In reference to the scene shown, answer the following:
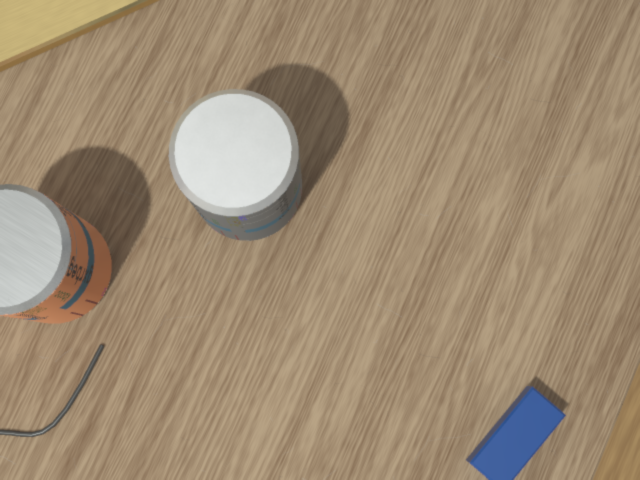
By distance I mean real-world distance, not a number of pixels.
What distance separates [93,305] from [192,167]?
0.145 m

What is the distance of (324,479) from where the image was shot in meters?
0.600

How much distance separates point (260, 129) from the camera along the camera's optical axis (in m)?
0.520

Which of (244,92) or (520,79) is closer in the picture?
(244,92)

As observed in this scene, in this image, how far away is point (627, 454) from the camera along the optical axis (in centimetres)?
128.2

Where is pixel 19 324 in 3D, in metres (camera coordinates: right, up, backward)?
(-0.201, -0.057, -0.614)

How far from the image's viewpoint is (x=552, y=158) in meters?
0.630

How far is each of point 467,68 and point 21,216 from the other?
0.316m

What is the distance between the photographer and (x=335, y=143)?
0.632m

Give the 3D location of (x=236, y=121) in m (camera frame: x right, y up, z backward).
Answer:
(-0.047, 0.067, -0.521)

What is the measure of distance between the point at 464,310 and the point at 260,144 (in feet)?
0.629

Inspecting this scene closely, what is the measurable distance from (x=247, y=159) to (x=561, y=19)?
0.269m

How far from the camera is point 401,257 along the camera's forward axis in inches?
24.44

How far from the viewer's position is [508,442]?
1.918ft

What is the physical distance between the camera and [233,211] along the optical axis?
515 millimetres

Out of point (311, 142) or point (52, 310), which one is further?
point (311, 142)

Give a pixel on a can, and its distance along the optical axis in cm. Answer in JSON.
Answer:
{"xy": [48, 259], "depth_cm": 51.0}
